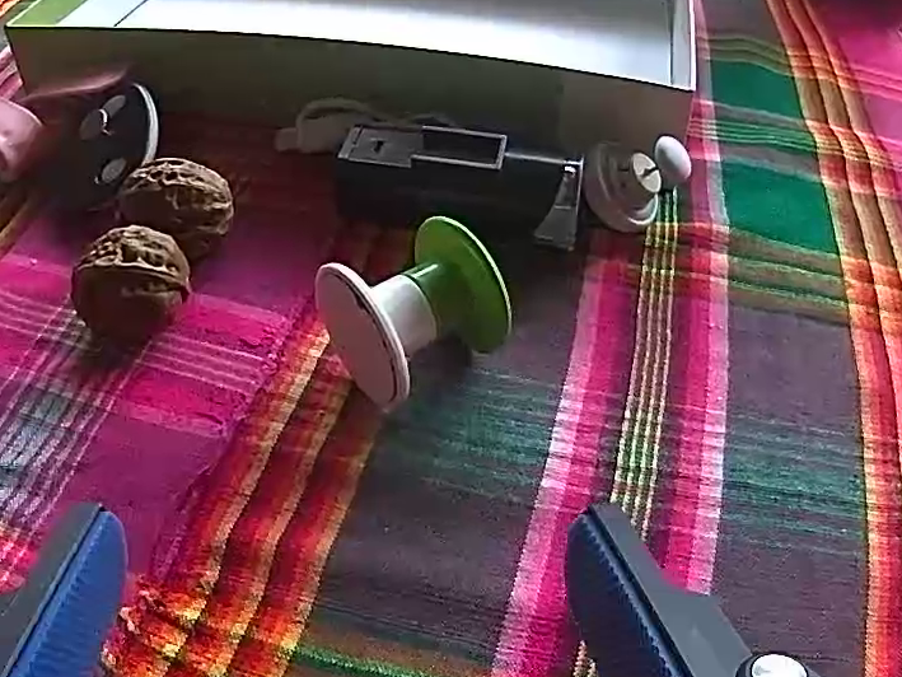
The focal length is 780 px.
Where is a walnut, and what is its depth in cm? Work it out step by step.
Pixel: (127, 283)
Opposite edges: (94, 331), (166, 234)
Apparent span = sqrt((166 - 94)**2 + (331 - 234)**2) = 121 px
True span ~ 2.9 cm
Depth = focal length * true span / apparent span = 780 * 2.9 / 121 = 18.7 cm
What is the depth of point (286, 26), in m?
0.31
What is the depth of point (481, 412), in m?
0.17
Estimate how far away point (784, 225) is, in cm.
20.3
